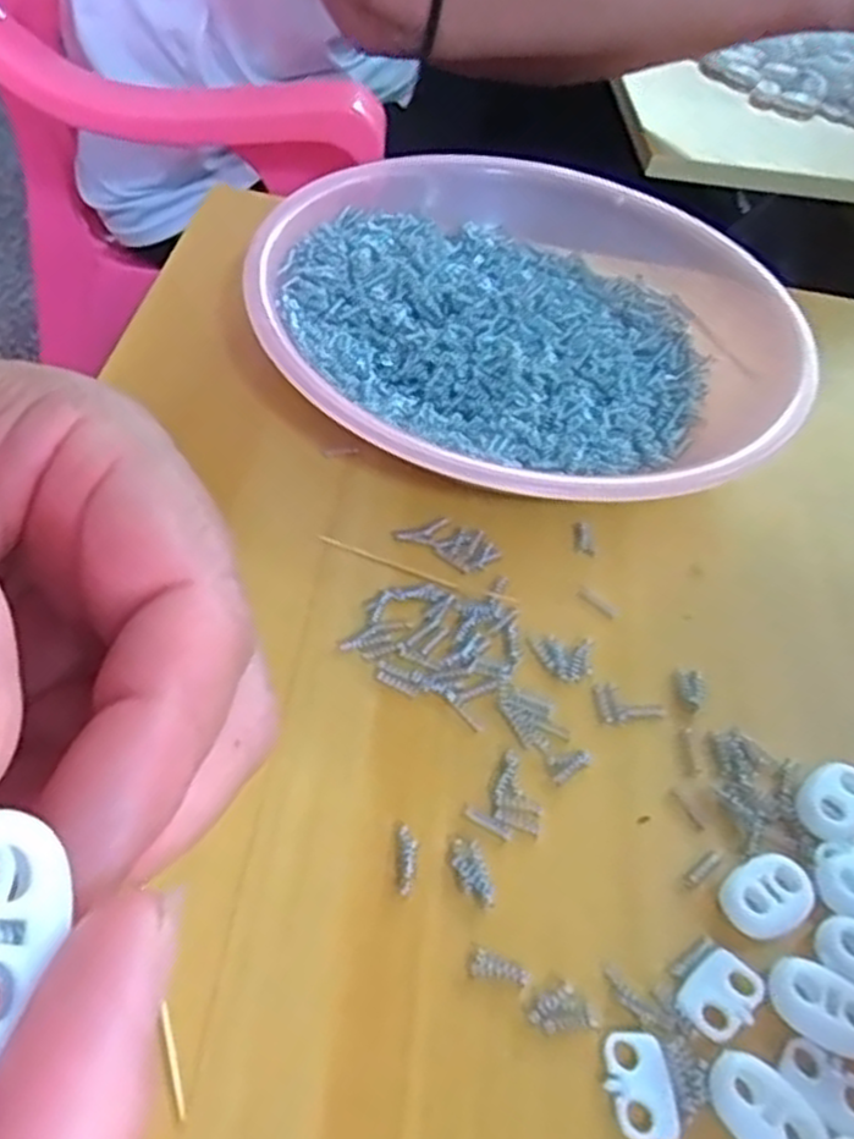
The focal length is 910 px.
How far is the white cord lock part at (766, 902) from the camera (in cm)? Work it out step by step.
Endpoints: (717, 897), (815, 897)
Real size ≈ 2.2 cm
Size in the image = 815 − 717 = 98 px
Depth = focal length × real size / size in the image = 910 × 2.2 / 98 = 20.4 cm
